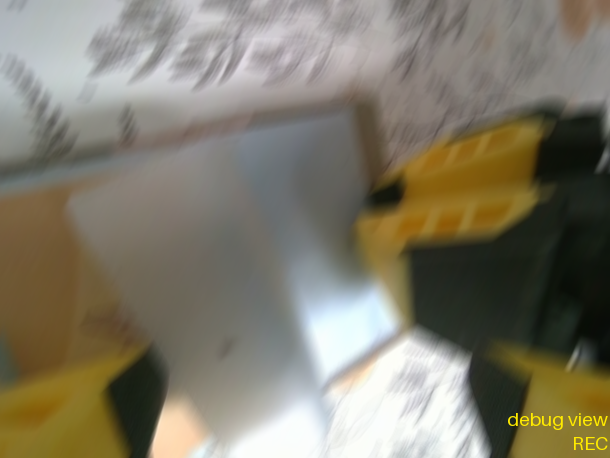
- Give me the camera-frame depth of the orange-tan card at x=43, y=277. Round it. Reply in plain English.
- The orange-tan card at x=43, y=277 sits about 9 centimetres away.
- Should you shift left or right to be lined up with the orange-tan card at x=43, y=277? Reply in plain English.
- The orange-tan card at x=43, y=277? left.
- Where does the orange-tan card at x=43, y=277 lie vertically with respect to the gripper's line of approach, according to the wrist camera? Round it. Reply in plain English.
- Target offset 2 centimetres up.
